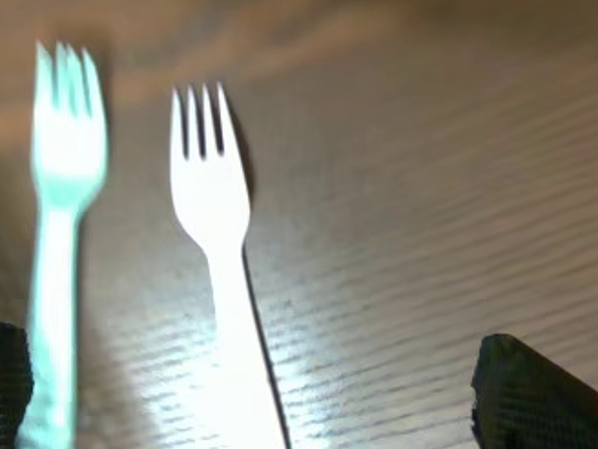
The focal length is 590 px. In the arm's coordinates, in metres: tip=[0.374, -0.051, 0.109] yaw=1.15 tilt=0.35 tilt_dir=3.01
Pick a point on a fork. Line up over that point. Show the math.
Fork: pixel (206, 172)
Where the gripper would land: (283, 227)
Gap right in the image ≈ -0.027 m
Gap up in the image ≈ 0.019 m
Image right, in the arm's axes = (cos(yaw), sin(yaw)) = (cos(1.15), sin(1.15)) = (0.408, 0.913)
Image up, in the arm's axes = (-sin(yaw), cos(yaw)) = (-0.913, 0.408)
Move = gap right * image right + gap up * image up = -0.027 * (0.408, 0.913) + 0.019 * (-0.913, 0.408) = (-0.028, -0.017) m
New position = tip + move = (0.374, -0.051) + (-0.028, -0.017) = (0.346, -0.068) m
Distance to move = sqrt((-0.028)^2 + (-0.017)^2) = 0.033 m
Lined up before the move (within 0.02 m)? 0.033 >= 0.02, so no
